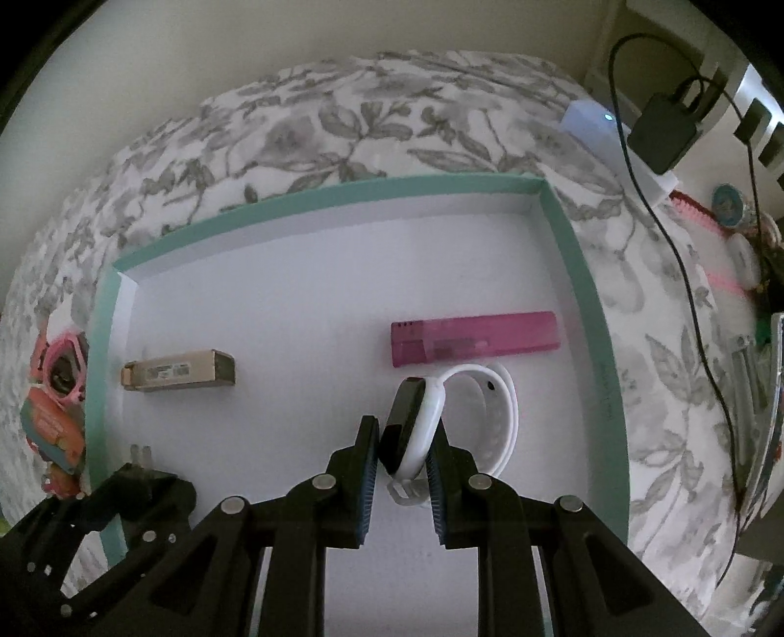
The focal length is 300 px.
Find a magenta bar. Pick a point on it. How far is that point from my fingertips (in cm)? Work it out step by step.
Where the fingertips would meet: pixel (399, 428), depth: about 12.9 cm
Magenta bar: pixel (466, 337), depth: about 13.1 cm
Ahead = object depth - fingertip depth = 13.1 - 12.9 = 0.2 cm
Right of the fingertips: about 2.9 cm
Down from the fingertips: about -4.0 cm
Straight-line distance = sqrt(ahead^2 + right^2 + down^2) = sqrt(0.2^2 + 2.9^2 + (-4.0)^2) = 4.9 cm
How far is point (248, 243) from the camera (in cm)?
16.0
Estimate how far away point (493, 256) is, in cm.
15.1
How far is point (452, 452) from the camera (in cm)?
9.0
